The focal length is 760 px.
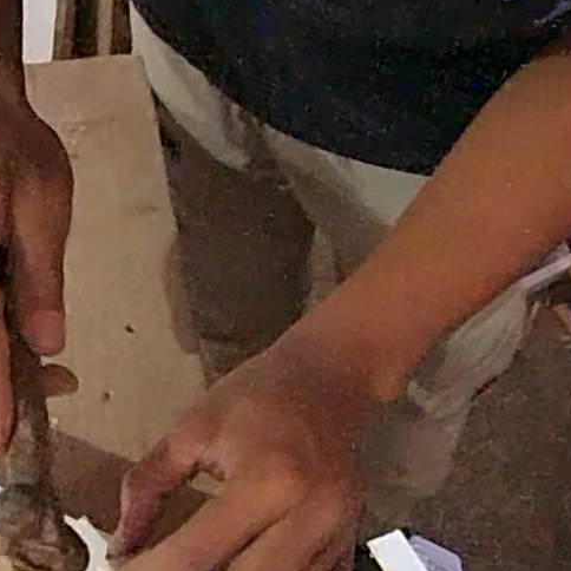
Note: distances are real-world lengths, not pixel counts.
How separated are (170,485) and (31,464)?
6.4 centimetres

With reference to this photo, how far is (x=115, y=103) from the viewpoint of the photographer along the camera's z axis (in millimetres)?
571

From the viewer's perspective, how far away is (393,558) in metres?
0.202

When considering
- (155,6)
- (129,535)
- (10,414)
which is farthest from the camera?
(155,6)

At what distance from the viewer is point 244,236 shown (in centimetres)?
60.3

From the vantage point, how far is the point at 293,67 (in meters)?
0.509

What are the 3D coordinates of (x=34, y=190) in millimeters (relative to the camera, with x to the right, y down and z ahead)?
(-100, -37, 308)

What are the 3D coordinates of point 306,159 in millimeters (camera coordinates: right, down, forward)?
(16, -93, 579)

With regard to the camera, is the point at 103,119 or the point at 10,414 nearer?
the point at 10,414

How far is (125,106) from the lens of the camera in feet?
1.866

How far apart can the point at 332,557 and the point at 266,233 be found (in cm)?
33.9

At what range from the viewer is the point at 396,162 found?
1.681 ft

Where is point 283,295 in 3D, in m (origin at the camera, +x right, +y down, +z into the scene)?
(-0.001, 0.008, 0.592)

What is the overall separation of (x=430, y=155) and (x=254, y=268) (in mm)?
174

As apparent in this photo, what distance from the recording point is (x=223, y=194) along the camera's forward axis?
60.7 centimetres

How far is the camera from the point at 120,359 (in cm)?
45.0

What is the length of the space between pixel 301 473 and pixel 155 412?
0.531ft

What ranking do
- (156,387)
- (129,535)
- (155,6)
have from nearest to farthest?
1. (129,535)
2. (156,387)
3. (155,6)

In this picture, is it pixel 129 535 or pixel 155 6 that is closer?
pixel 129 535

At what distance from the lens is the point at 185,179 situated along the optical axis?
612mm

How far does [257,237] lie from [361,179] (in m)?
0.095

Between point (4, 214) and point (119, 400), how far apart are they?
16.2cm
